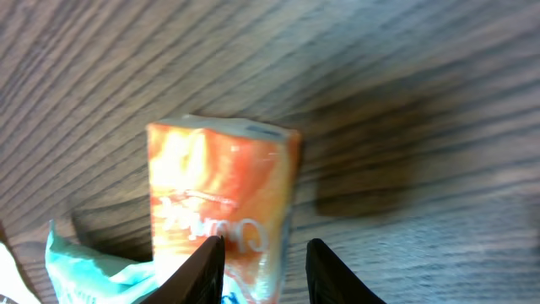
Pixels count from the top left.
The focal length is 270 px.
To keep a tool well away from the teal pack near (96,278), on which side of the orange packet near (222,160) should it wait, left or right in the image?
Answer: Right
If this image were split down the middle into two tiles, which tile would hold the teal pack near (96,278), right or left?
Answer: Left
